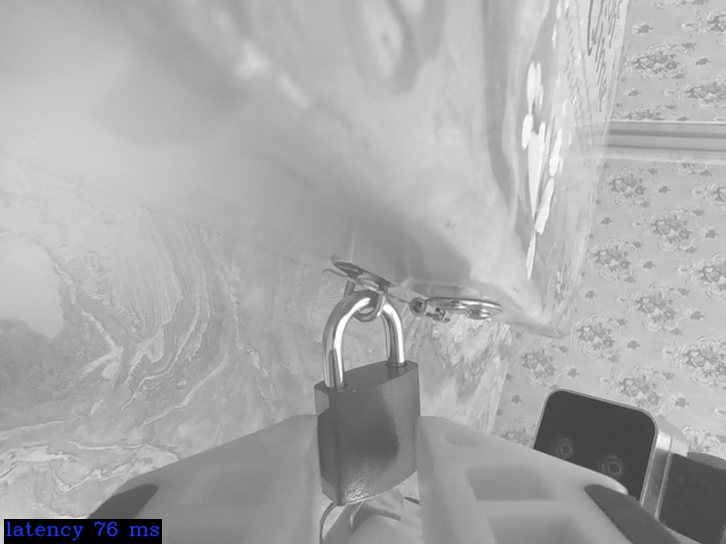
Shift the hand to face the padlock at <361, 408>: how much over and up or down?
Correction is 0.1 inches to the left and 0.3 inches up.
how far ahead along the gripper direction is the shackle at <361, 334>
4.4 inches or so.
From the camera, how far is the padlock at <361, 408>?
Looks like 3.5 inches.
